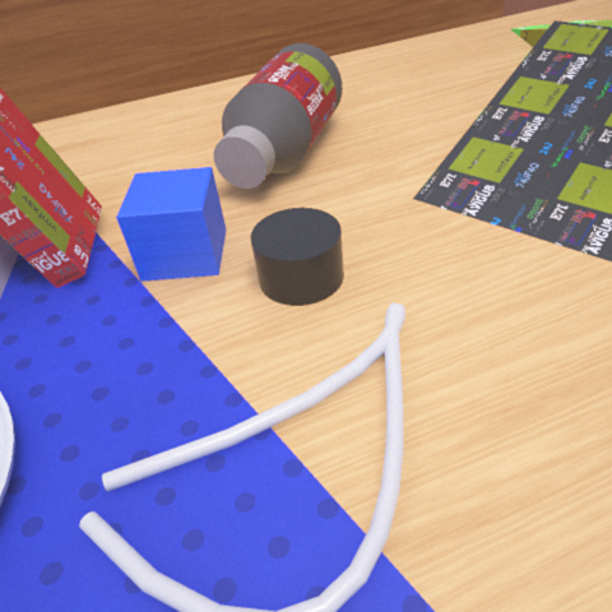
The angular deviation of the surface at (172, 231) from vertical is 0°.
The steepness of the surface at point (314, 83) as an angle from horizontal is 52°.
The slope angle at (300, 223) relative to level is 0°.
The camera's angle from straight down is 48°.
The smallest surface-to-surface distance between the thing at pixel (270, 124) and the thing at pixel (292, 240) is 4.4 cm.
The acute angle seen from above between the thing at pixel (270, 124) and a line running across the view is 71°.
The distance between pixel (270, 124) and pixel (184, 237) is 8.7 cm.
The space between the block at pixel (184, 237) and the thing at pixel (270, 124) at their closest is 2.6 cm.
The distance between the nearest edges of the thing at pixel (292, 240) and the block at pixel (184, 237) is 1.9 cm.
